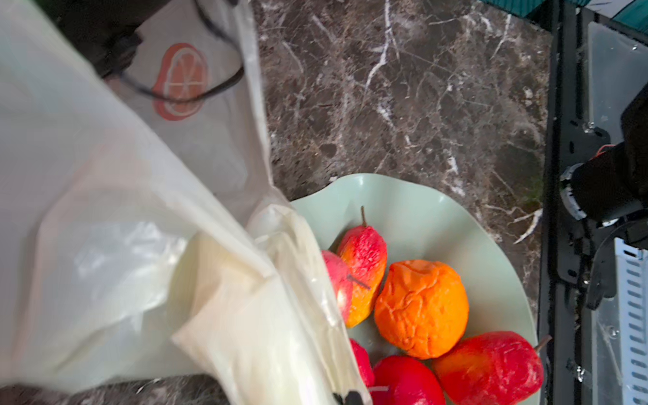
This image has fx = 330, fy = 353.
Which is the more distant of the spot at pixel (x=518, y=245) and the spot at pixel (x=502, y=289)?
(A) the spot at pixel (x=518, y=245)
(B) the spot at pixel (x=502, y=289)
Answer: A
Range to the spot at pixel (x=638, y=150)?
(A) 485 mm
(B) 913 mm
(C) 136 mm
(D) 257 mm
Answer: D
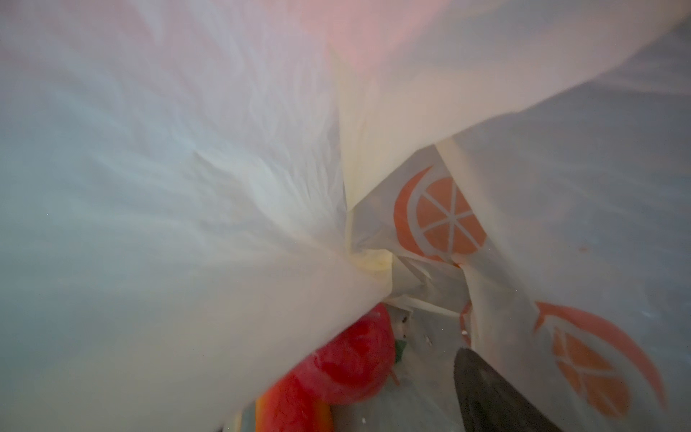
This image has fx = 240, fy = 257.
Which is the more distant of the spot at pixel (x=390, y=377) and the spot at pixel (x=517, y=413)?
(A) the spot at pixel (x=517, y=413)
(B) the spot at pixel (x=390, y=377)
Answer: B
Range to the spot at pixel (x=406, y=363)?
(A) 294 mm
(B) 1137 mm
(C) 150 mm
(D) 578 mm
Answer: C
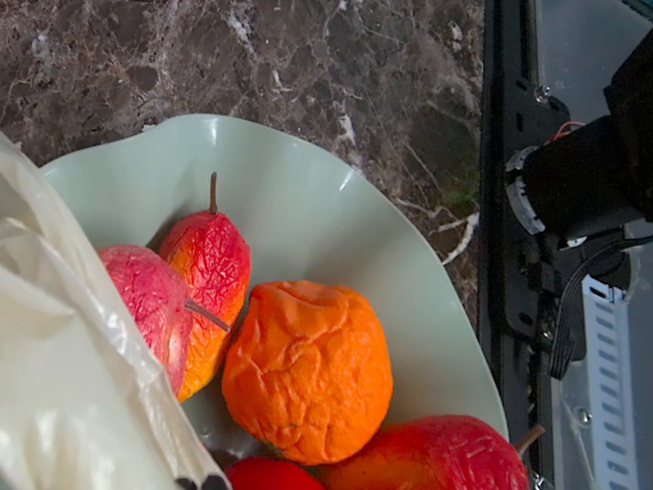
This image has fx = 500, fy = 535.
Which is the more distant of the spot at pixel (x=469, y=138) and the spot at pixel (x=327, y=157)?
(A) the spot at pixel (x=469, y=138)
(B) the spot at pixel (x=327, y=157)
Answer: A
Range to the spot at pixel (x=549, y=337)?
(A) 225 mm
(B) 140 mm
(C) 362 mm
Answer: C
